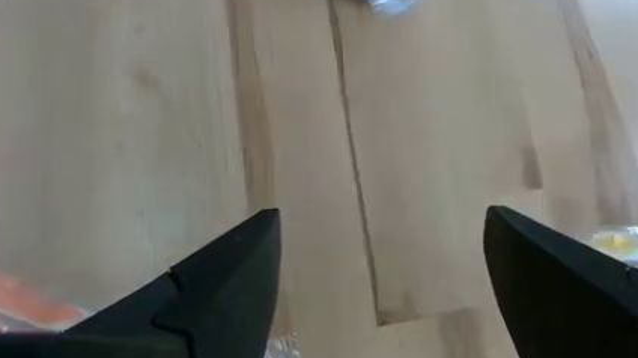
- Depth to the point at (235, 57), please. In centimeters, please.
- Around 20 cm.
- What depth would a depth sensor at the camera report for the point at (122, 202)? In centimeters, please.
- Around 18 cm.
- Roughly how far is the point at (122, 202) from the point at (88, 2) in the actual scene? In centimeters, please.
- Around 8 cm.
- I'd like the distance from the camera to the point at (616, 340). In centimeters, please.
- Around 6 cm.
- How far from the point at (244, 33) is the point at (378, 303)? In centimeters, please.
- Around 12 cm.
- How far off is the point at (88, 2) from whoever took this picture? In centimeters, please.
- Around 19 cm.
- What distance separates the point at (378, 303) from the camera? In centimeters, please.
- Around 19 cm.
